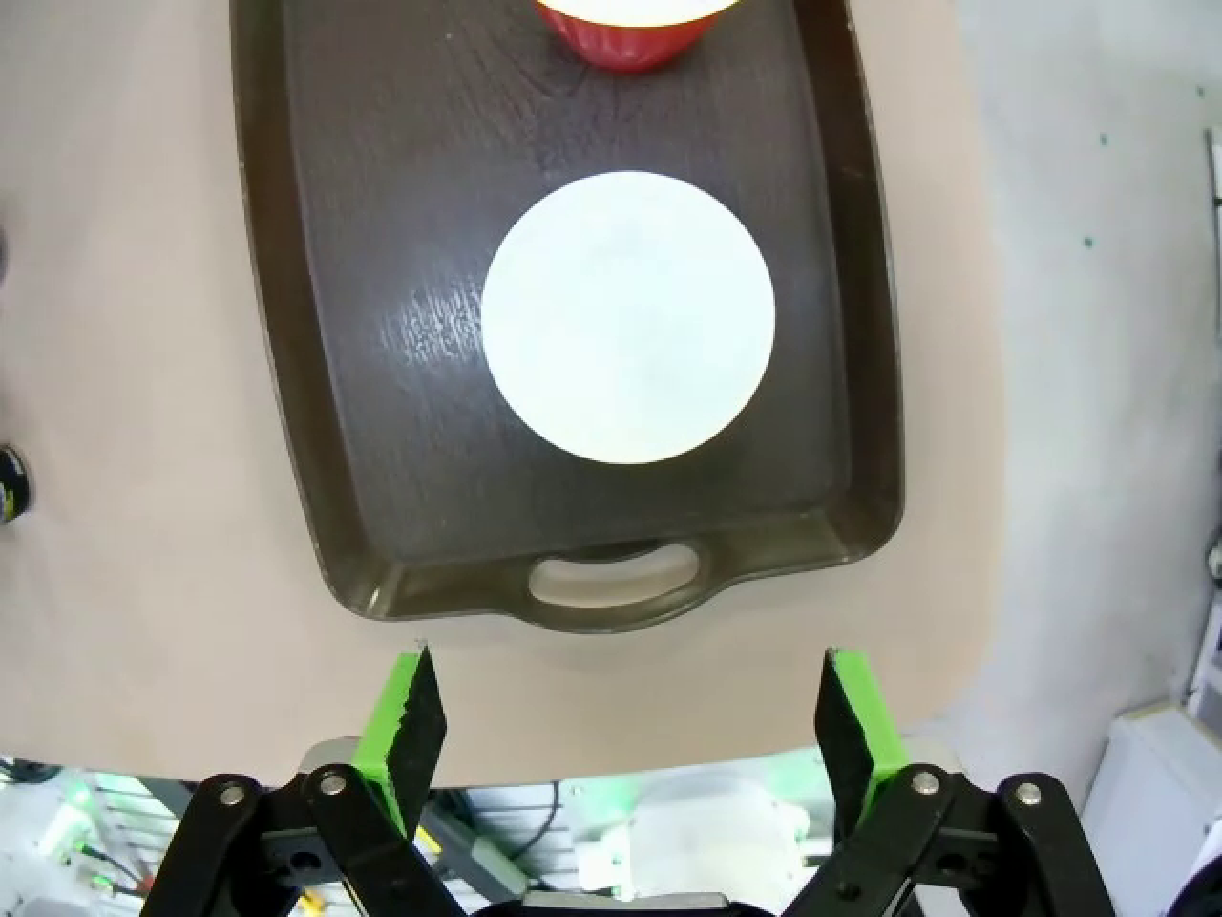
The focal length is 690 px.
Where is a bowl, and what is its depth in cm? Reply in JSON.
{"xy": [627, 318], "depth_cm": 25.9}
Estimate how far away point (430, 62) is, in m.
0.277
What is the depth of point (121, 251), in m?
0.298
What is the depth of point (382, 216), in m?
0.298
